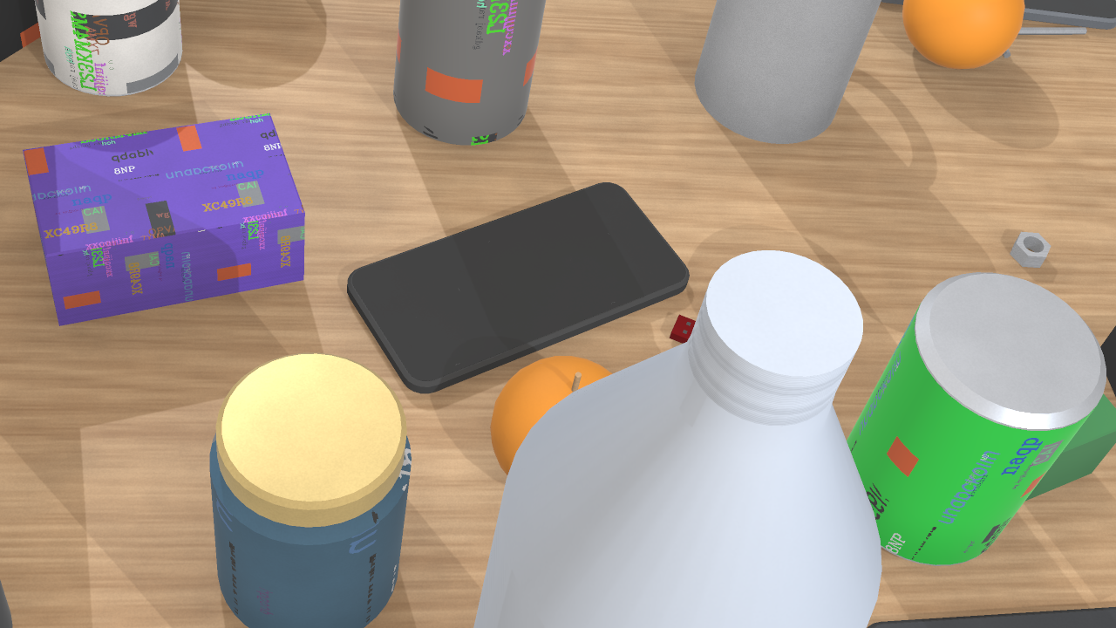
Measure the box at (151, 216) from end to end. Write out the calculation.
Actual span: about 10.6 cm
Edges: (40, 238), (297, 189)
Span in pixels = sqrt((297 - 40)^2 + (238 - 189)^2) = 262 px
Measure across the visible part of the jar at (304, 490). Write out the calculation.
Actual span: about 6.6 cm
Edges: (211, 490), (407, 490)
Span in pixels = 407 - 211 = 196 px
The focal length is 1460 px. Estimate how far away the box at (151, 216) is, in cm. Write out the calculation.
Distance = focal length * actual span / span in pixels = 1460 * 10.6 / 262 = 59.1 cm
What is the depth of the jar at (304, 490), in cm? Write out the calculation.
Distance = focal length * actual span / span in pixels = 1460 * 6.6 / 196 = 49.2 cm
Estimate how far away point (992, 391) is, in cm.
53.1
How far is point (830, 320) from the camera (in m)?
0.272
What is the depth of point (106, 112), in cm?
70.3
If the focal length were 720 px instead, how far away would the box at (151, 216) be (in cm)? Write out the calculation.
Distance = focal length * actual span / span in pixels = 720 * 10.6 / 262 = 29.1 cm
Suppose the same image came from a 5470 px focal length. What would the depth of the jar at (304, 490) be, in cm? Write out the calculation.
Distance = focal length * actual span / span in pixels = 5470 * 6.6 / 196 = 184.2 cm
